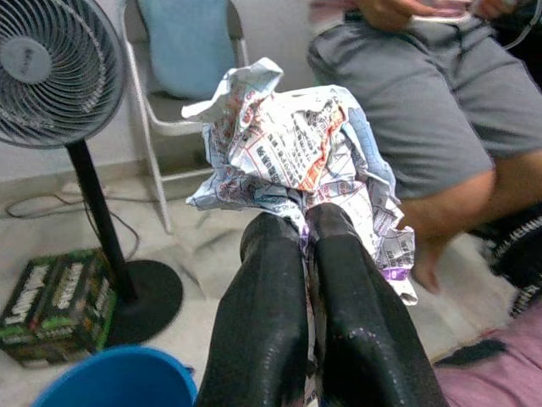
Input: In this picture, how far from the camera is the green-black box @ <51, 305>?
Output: 0.773m
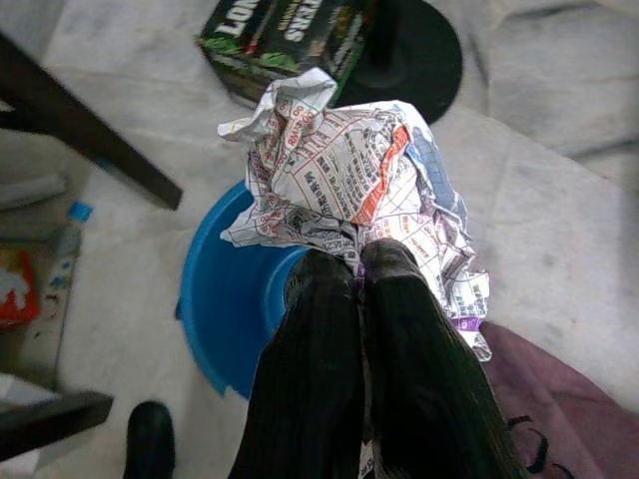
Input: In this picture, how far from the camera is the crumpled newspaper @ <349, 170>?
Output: 0.102m
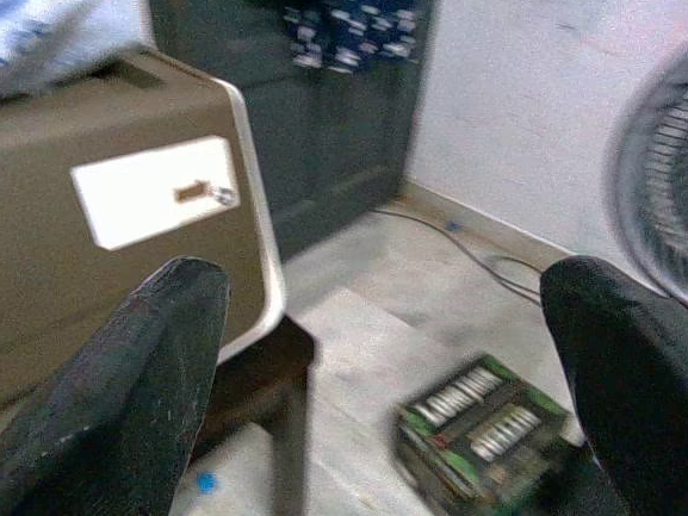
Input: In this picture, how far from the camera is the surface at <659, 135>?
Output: 0.421m
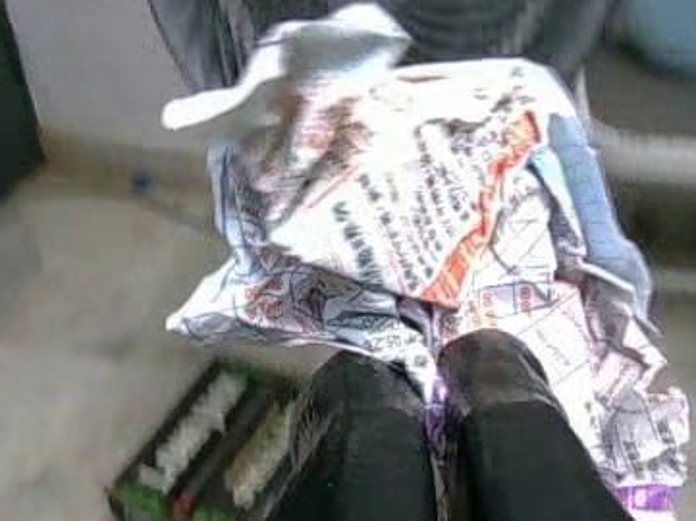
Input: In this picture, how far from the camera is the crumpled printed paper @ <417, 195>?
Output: 0.105m
